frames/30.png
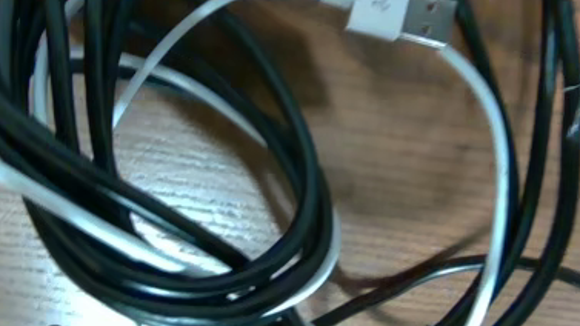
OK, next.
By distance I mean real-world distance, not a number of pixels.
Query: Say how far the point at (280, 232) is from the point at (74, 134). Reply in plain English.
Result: That's roughly 3.1 inches.
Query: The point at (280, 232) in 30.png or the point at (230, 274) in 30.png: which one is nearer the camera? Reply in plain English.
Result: Looks like the point at (230, 274) in 30.png.
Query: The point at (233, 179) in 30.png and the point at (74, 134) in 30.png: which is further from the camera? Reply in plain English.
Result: The more distant is the point at (233, 179) in 30.png.
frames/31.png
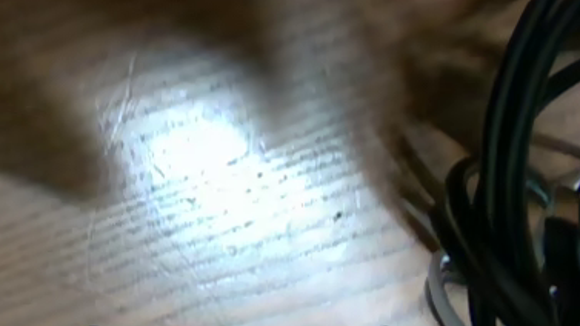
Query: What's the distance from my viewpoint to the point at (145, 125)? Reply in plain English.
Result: Maybe 4.1 inches.
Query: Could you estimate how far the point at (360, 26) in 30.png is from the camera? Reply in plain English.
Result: Estimated at 5.0 inches.
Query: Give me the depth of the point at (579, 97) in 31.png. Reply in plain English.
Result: Around 5.2 inches.
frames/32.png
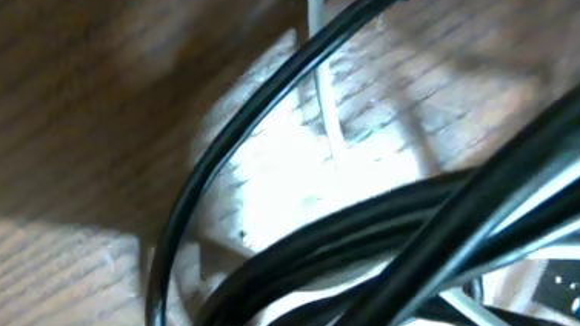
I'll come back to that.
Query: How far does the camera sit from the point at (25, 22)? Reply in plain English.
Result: I'd say 3.2 inches.
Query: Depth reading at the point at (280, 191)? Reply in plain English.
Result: The point at (280, 191) sits about 4.3 inches away.
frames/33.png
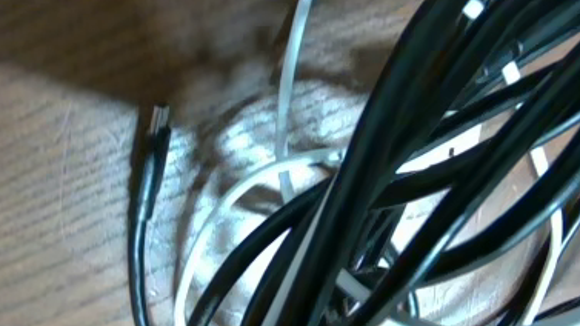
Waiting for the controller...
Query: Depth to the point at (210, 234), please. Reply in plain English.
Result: Maybe 5.7 inches.
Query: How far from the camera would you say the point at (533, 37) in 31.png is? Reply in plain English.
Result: About 4.0 inches from the camera.
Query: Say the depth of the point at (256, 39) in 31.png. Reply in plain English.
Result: The depth is 4.0 inches.
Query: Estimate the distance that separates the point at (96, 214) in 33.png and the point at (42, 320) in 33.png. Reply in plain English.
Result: 1.7 inches or so.
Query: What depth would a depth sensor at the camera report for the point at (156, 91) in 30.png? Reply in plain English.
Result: I'd say 5.7 inches.
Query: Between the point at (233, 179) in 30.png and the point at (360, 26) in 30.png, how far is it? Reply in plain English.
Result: About 2.3 inches, straight-line.
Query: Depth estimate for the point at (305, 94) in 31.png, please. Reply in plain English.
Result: 4.3 inches, roughly.
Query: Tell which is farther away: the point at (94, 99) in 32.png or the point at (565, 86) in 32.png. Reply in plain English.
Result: The point at (565, 86) in 32.png, I'd say.
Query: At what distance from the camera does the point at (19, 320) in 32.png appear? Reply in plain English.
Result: Around 4.2 inches.
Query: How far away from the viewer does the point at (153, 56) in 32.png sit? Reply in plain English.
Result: I'd say 3.5 inches.
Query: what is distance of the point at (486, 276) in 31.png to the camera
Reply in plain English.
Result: 4.1 inches.
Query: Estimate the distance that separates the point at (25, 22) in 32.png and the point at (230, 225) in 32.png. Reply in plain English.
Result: Around 2.3 inches.
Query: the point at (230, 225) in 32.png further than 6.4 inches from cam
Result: Nope.
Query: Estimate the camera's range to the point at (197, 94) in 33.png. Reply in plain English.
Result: About 5.0 inches.
